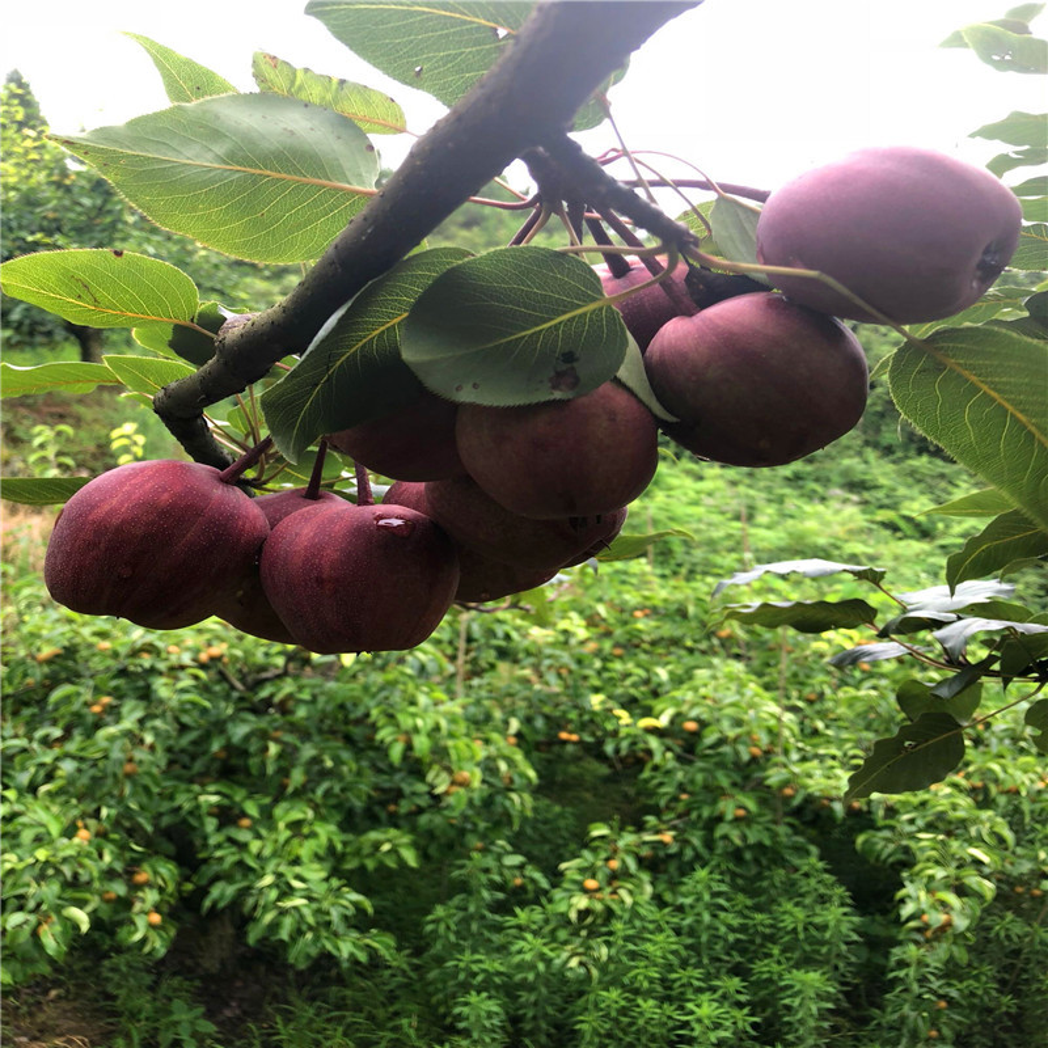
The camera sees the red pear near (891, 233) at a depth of 37.6 centimetres.
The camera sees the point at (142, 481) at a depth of 47.6 centimetres.
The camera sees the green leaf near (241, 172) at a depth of 45.3 centimetres.
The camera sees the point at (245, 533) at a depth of 48.1 centimetres.
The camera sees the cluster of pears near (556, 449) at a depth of 39.7 centimetres.
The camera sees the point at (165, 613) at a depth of 48.1 centimetres.
